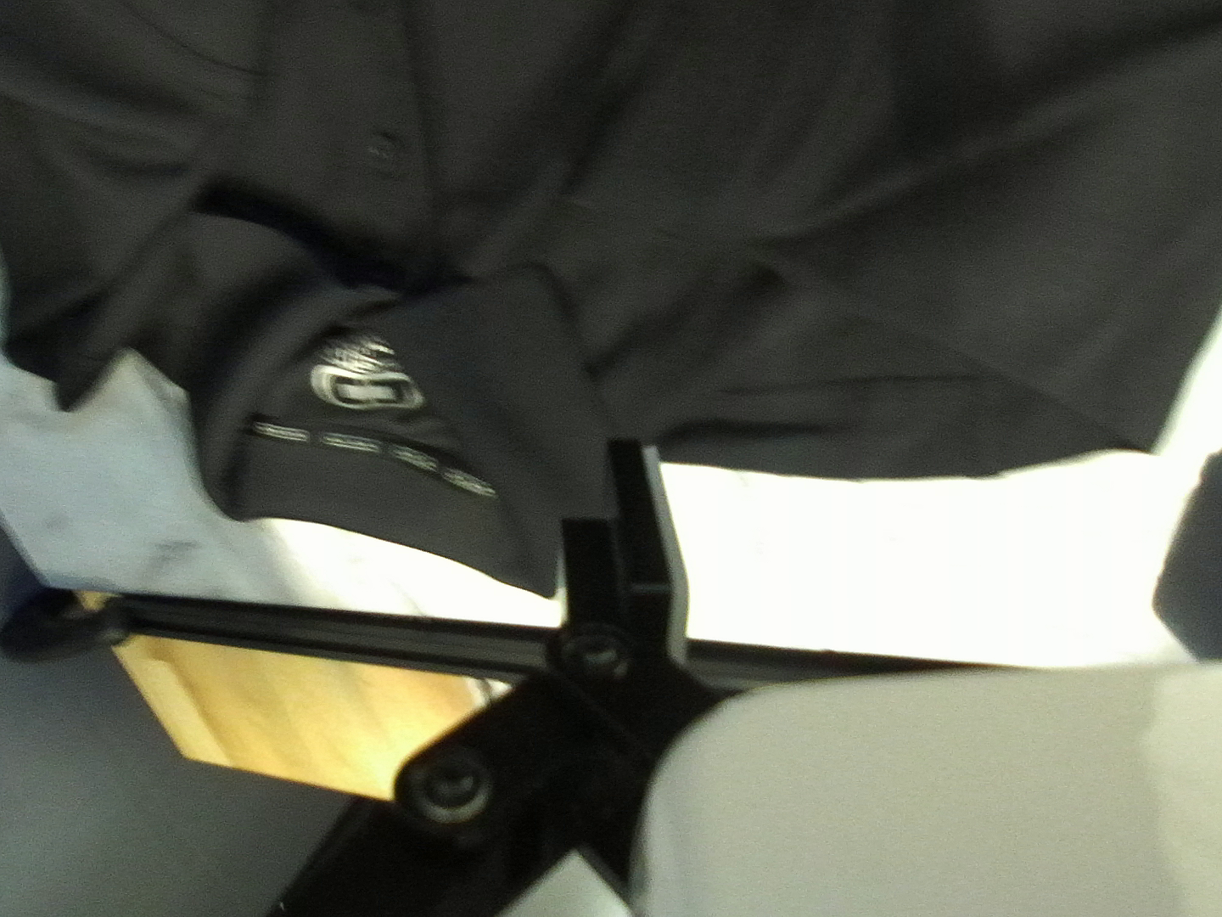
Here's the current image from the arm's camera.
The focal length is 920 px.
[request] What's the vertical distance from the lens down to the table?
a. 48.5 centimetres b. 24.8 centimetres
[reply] b
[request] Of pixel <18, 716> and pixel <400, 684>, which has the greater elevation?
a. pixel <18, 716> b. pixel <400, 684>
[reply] a
